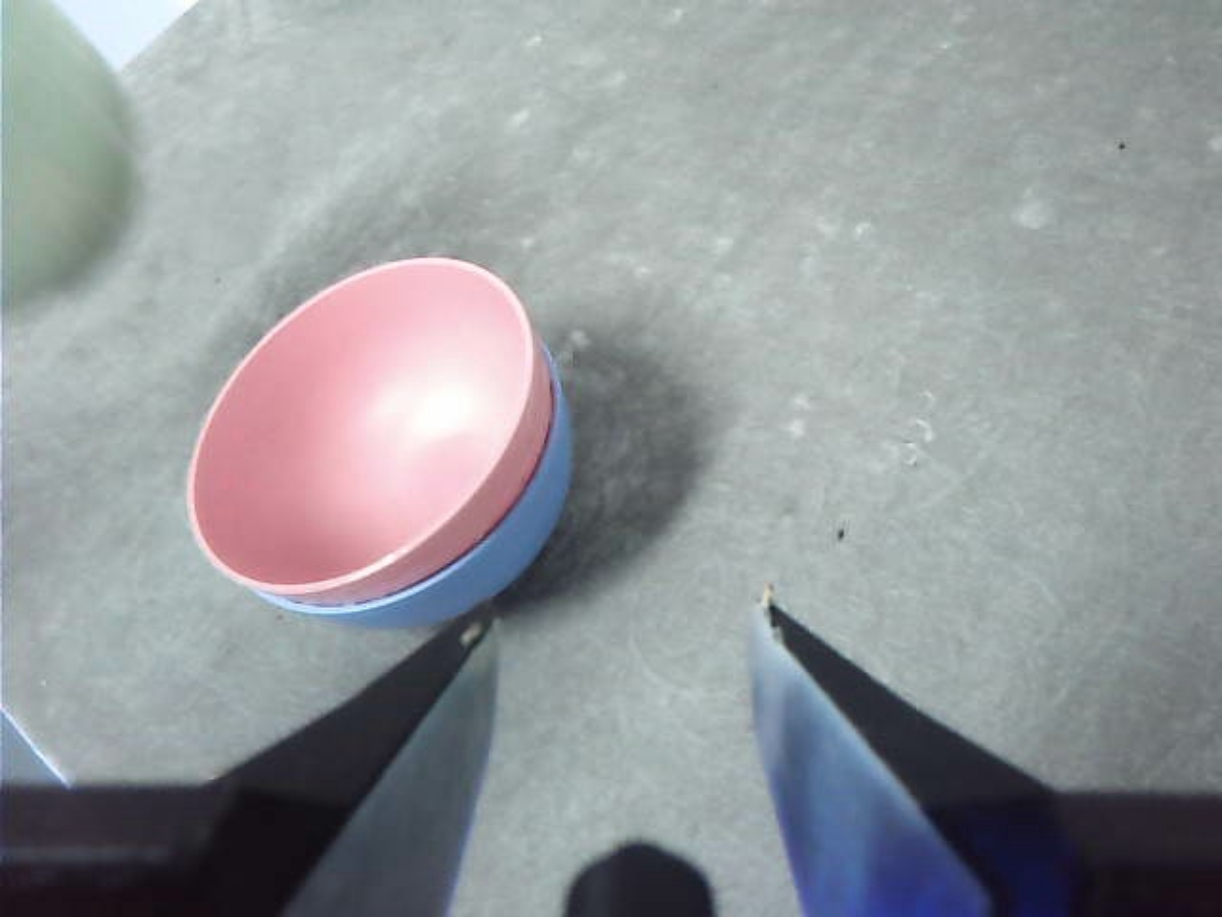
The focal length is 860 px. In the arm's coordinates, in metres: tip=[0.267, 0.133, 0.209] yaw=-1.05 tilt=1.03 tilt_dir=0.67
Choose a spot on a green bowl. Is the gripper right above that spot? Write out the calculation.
Green bowl: at (58, 155)
Where the gripper would land: (757, 879)
Gap right in the picture ≈ -0.239 m
Gap up in the picture ≈ 0.240 m
Picture right, in the arm's axes = (cos(yaw), sin(yaw)) = (cos(-1.05), sin(-1.05)) = (0.498, -0.867)
Picture up, in the arm's axes = (-sin(yaw), cos(yaw)) = (0.867, 0.498)
Move = gap right · picture right + gap up · picture up = -0.239 · (0.498, -0.867) + 0.240 · (0.867, 0.498) = (0.089, 0.327) m
Target = tip + move = (0.267, 0.133) + (0.089, 0.327) = (0.356, 0.460) m
Distance to move = √(0.089² + 0.327²) = 0.339 m
Lined up (within 0.02 m)? 0.339 ≥ 0.02, so no
